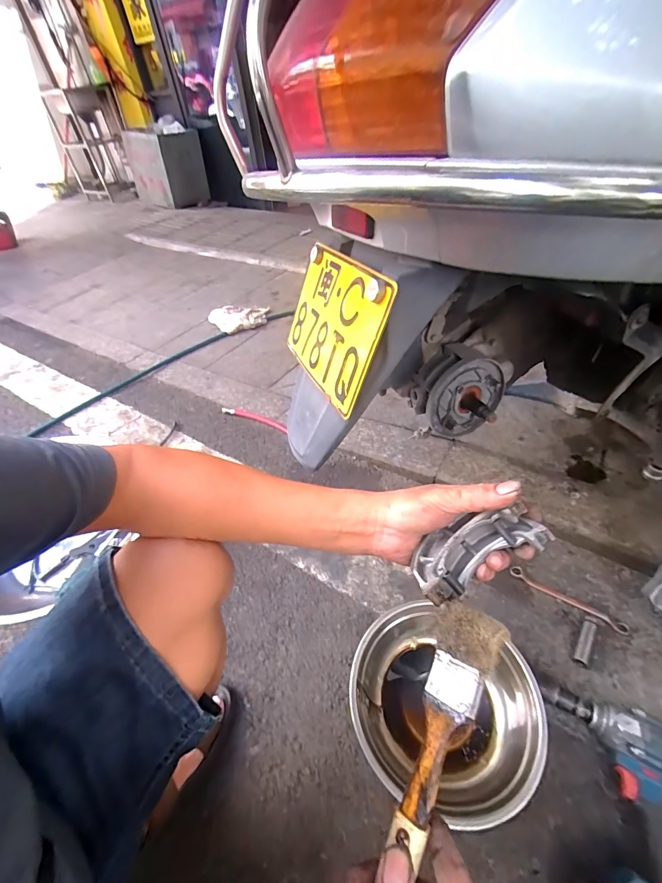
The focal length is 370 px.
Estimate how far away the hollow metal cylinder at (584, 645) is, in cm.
59.2
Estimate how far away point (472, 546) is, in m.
0.289
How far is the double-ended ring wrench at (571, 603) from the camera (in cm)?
64.2
